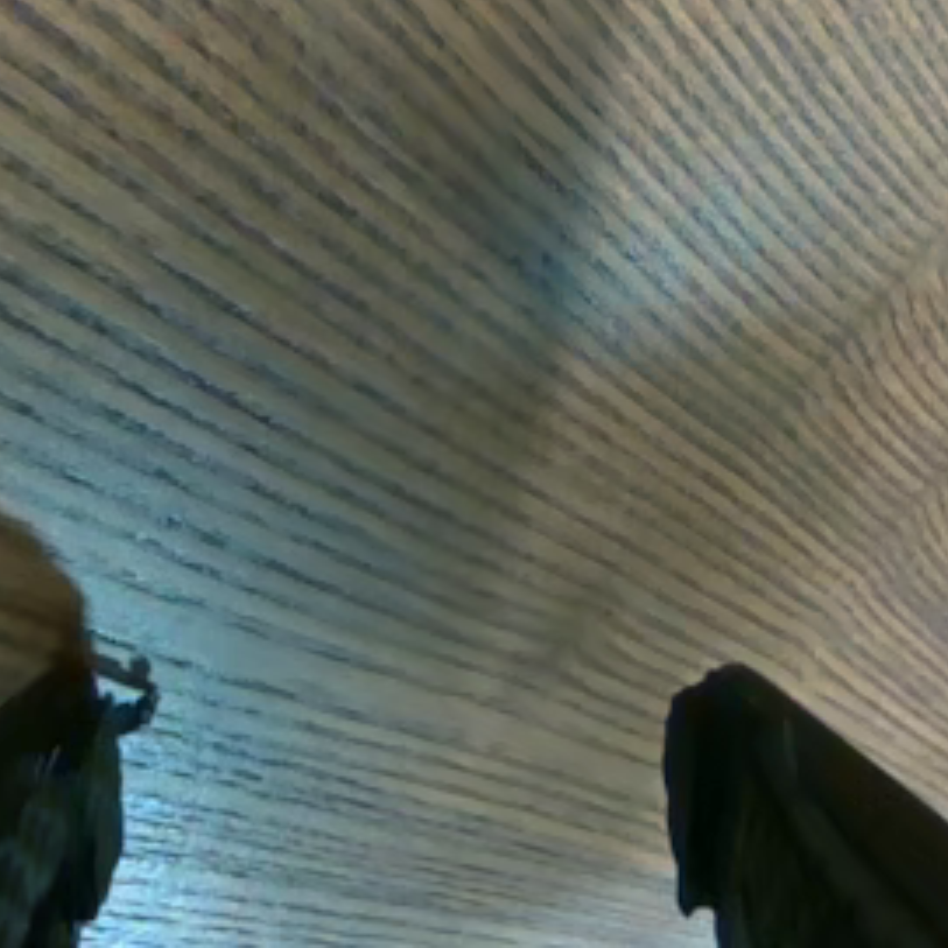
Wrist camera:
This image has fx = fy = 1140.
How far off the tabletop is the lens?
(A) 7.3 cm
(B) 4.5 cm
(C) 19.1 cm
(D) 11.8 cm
(A) 7.3 cm
